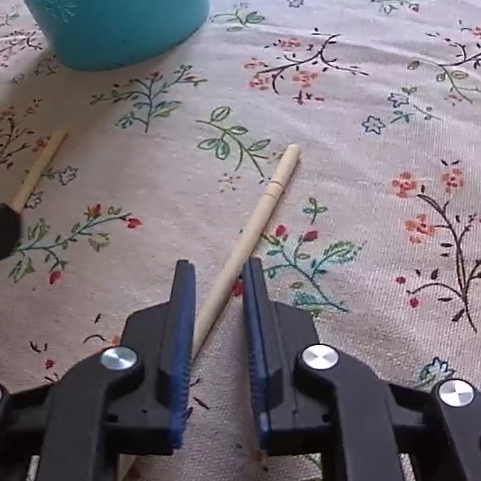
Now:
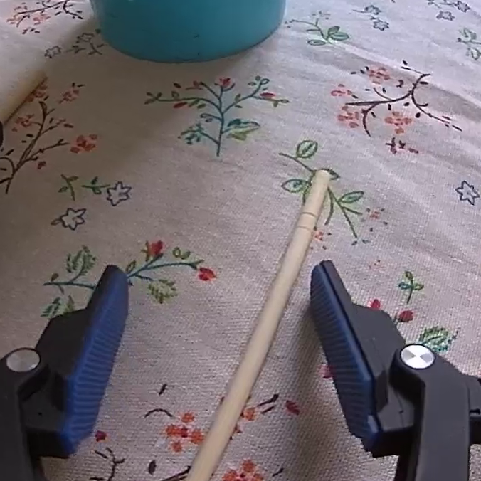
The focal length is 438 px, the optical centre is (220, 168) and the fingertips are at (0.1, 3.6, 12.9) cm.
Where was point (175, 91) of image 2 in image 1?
[114, 90]
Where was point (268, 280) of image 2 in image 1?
[184, 222]
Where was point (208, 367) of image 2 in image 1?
[134, 296]
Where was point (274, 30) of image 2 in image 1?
[199, 26]
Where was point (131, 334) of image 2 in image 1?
[74, 279]
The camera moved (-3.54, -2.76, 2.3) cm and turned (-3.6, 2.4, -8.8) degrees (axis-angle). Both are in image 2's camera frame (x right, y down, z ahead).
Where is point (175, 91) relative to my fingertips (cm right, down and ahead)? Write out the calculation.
Same point in image 1: (114, 90)
Lens distortion: small
Corrected for the turn = (114, 90) rotated by (3.6, -2.4, 8.8) degrees = (108, 43)
Shift in x = 108 - 175 = -67 px
Pixels from centre = 108 - 220 = -112 px
Depth = (focal length * move right - pixels from centre * move ahead) / shift = (438 * (-3.54) - (-112) * 2.3) / (-67) = (-1550.52 - (-257.6)) / (-67) = -1292.92 / (-67) = 19.3 cm
Right of the camera = (x - centre x) * depth / focal length = (175 - 220) * 19.3 / 438 = -2.0 cm
Down from the camera = (y - centre y) * depth / focal length = (91 - 168) * 19.3 / 438 = -3.4 cm
Offset = (right, down, depth) - fingertips = (-2.0, -3.4, 19.3) - (0.1, 3.6, 12.9) = (-2.1, -7.0, 6.4) cm
Would closing now pinch that exact spot? no
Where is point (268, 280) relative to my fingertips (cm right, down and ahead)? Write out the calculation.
Same point in image 1: (184, 222)
Lens distortion: small
Corrected for the turn = (184, 222) rotated by (3.6, -2.4, 8.8) degrees = (160, 187)
Shift in x = 160 - 268 = -108 px
Pixels from centre = 160 - 220 = -60 px
Depth = (focal length * move right - pixels from centre * move ahead) / shift = (438 * (-3.54) - (-60) * 2.3) / (-108) = (-1550.52 - (-138)) / (-108) = -1412.52 / (-108) = 13.1 cm
Right of the camera = (x - centre x) * depth / focal length = (268 - 220) * 13.1 / 438 = 1.4 cm
Down from the camera = (y - centre y) * depth / focal length = (280 - 168) * 13.1 / 438 = 3.3 cm
Offset = (right, down, depth) - fingertips = (1.4, 3.3, 13.1) - (0.1, 3.6, 12.9) = (1.3, -0.3, 0.2) cm
Would closing now pinch that exact spot? yes
